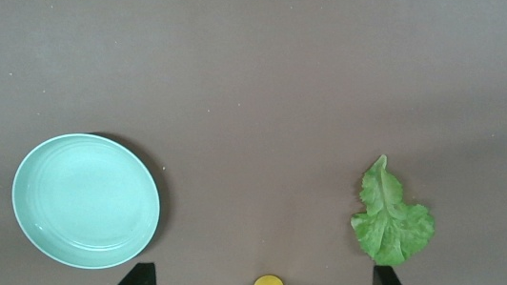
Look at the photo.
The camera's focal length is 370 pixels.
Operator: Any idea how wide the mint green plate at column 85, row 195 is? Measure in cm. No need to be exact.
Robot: 20 centimeters
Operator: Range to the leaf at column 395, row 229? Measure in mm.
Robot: 551 millimeters
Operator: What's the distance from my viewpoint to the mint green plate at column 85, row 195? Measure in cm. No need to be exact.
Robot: 53 centimeters
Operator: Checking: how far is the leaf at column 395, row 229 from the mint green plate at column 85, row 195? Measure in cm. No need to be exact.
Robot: 45 centimeters
